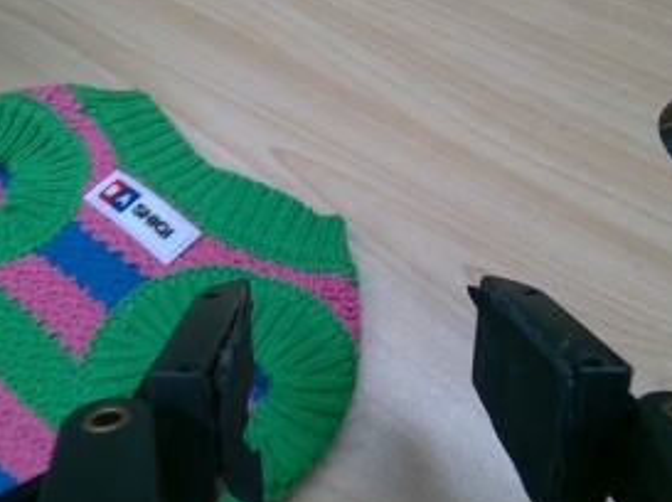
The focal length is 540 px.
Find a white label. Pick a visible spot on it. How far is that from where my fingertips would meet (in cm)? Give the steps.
Where the fingertips would meet: pixel (363, 311), depth: about 11.2 cm
White label: pixel (129, 203), depth: about 16.2 cm
Ahead = object depth - fingertip depth = 16.2 - 11.2 = 5.0 cm
Right of the fingertips: about -6.7 cm
Down from the fingertips: about -3.0 cm
Total distance = sqrt(ahead^2 + right^2 + down^2) = sqrt(5.0^2 + (-6.7)^2 + (-3.0)^2) = 8.9 cm
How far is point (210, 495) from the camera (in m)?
0.07
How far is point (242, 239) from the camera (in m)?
0.16
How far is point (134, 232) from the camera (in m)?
0.16
